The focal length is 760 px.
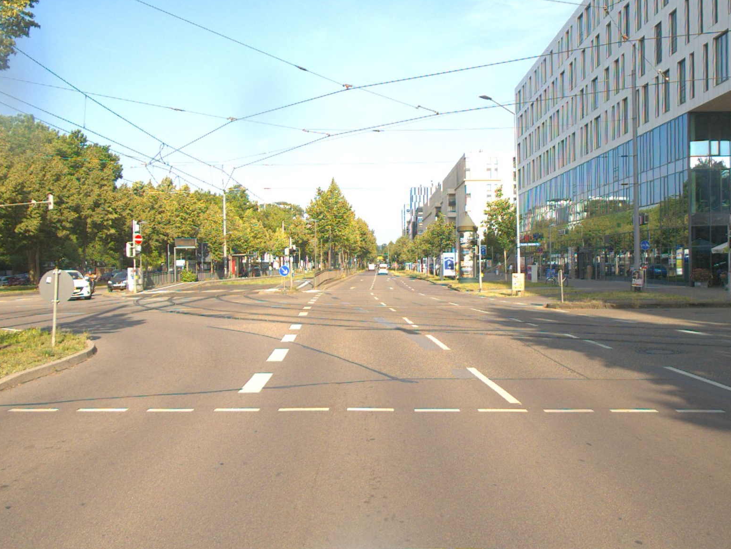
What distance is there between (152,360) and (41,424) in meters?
4.69

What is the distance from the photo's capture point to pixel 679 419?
755cm

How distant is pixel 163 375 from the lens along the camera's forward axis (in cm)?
1044

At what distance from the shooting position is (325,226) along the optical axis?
6489 centimetres

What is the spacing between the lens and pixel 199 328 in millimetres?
18538

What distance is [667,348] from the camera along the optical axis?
44.3ft

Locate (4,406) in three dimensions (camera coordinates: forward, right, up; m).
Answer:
(8.36, -3.85, -1.34)

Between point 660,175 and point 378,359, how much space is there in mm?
46486

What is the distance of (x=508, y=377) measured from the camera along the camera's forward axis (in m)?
10.2

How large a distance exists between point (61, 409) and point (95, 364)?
374cm

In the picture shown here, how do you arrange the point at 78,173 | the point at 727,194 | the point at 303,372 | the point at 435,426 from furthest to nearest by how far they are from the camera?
the point at 78,173
the point at 727,194
the point at 303,372
the point at 435,426

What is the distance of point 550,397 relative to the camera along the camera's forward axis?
8688mm

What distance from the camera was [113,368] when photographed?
11.3m

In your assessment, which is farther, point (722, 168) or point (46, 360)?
point (722, 168)

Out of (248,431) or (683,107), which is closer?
(248,431)

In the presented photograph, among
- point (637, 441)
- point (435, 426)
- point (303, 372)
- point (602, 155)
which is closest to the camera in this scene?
point (637, 441)

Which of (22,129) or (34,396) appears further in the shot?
(22,129)

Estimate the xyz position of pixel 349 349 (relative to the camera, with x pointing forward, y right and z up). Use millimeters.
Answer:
(13467, -285, -1255)

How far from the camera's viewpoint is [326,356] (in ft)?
40.6

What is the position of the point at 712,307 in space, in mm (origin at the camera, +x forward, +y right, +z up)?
(26600, 12278, -1135)

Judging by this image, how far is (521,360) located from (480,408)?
400cm

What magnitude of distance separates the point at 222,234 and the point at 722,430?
70303 mm

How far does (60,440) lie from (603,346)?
979cm
